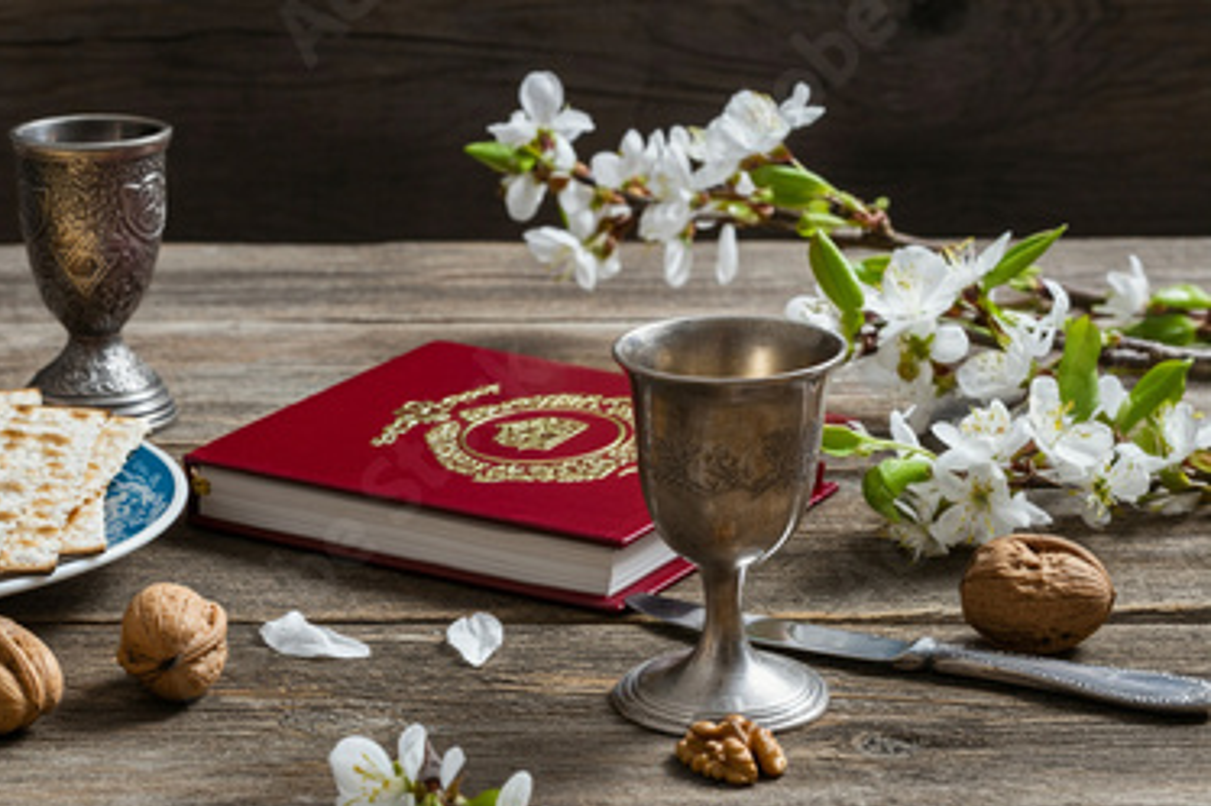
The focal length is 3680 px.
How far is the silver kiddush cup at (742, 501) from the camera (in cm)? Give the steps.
Endpoints: (731, 316), (724, 717)
Actual size ≈ 12.6 cm
Size in pixels = √((731 − 724)² + (717 − 316)²) = 401 px
Distance = focal length × actual size / size in pixels = 3680 × 12.6 / 401 = 115.6 cm
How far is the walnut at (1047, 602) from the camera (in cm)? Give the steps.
Endpoints: (959, 594), (1116, 594)
Actual size ≈ 5.2 cm
Size in pixels = 1116 − 959 = 157 px
Distance = focal length × actual size / size in pixels = 3680 × 5.2 / 157 = 121.9 cm
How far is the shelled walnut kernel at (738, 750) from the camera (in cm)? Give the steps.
Endpoints: (675, 753), (785, 753)
Actual size ≈ 3.4 cm
Size in pixels = 785 − 675 = 110 px
Distance = focal length × actual size / size in pixels = 3680 × 3.4 / 110 = 113.7 cm
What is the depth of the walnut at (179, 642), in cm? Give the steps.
Endpoints: (172, 582), (172, 703)
Actual size ≈ 3.9 cm
Size in pixels = 703 − 582 = 121 px
Distance = focal length × actual size / size in pixels = 3680 × 3.9 / 121 = 118.6 cm
